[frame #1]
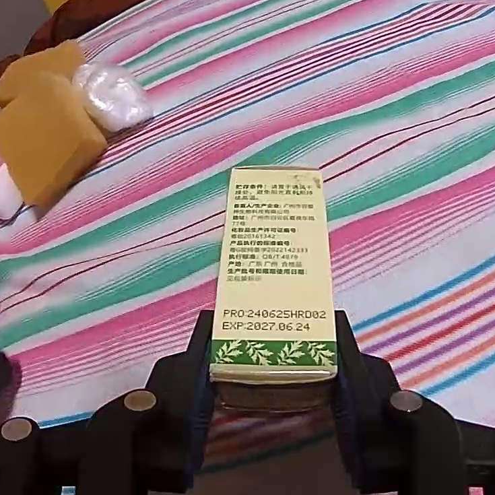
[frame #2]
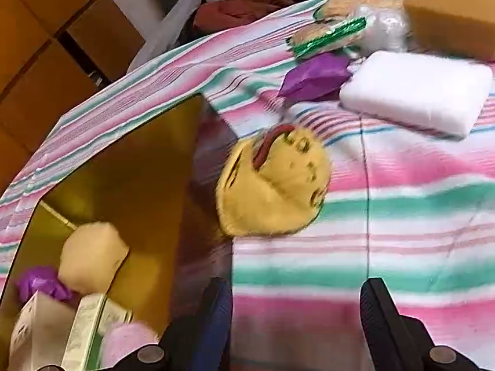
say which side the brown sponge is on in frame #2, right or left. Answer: right
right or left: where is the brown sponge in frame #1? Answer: left
